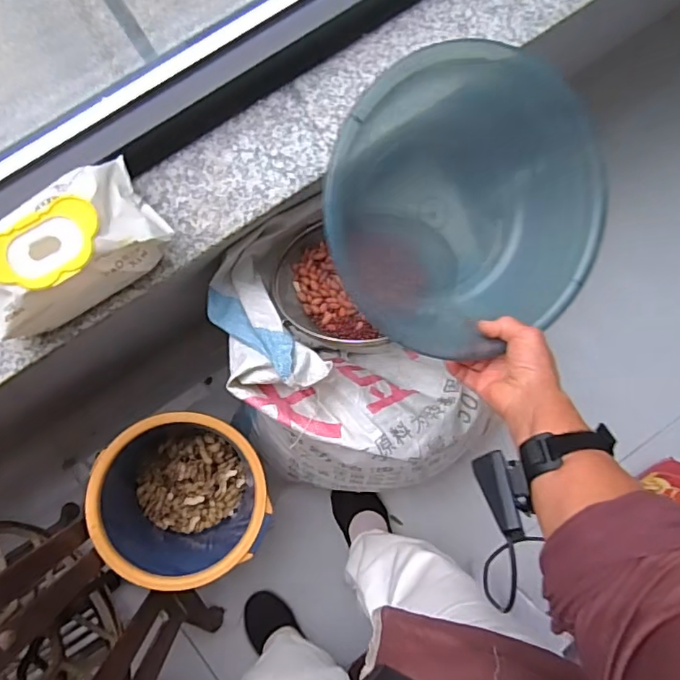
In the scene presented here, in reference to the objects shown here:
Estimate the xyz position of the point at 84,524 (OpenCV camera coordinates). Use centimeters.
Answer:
(-36.9, 26.8, 78.1)

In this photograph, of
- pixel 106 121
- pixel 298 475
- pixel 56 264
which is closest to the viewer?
pixel 56 264

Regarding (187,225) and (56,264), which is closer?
(56,264)

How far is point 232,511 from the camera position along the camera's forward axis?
102.7 centimetres

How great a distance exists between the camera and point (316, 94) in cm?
63.7

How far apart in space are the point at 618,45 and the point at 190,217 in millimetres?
1378

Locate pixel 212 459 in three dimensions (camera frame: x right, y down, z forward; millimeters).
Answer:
(-233, 219, 983)

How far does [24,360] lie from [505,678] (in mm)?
556

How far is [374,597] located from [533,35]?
78.5cm

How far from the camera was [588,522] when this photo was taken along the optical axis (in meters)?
0.343

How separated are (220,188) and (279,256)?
0.150 meters

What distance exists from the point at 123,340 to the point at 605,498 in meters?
0.937

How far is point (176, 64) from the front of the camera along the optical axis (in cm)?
58.2

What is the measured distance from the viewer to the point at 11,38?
123.6cm

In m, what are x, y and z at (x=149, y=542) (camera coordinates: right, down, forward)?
(-0.351, 0.374, 0.995)

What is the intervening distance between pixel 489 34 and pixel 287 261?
37.6 centimetres

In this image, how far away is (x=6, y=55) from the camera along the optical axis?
122.6 cm

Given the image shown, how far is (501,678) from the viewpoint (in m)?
0.419

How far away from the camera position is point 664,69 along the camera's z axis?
58.54 inches

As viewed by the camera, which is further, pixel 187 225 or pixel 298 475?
pixel 298 475

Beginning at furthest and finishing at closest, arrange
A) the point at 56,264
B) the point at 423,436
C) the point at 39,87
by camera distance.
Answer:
the point at 39,87 → the point at 423,436 → the point at 56,264

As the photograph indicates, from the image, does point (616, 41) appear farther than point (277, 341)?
Yes

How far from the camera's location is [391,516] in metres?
1.113
